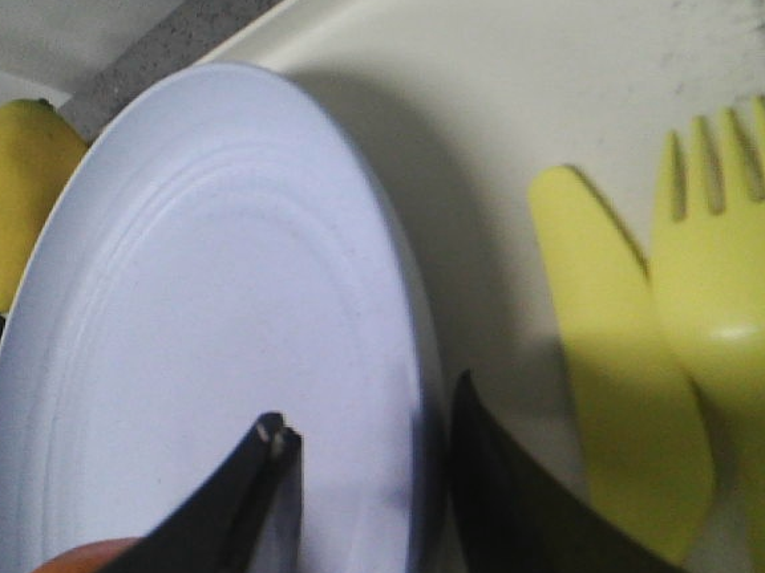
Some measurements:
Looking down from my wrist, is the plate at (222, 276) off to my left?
yes
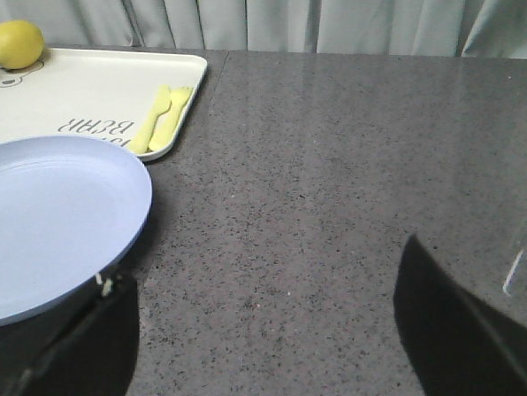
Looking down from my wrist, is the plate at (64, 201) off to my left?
yes
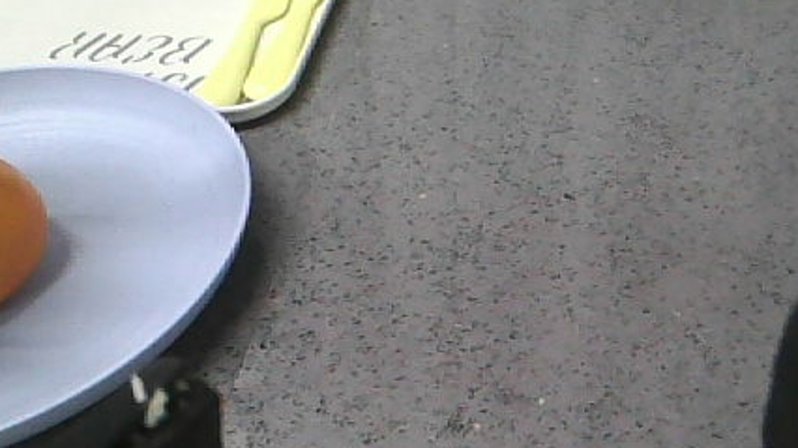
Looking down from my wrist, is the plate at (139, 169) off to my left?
yes
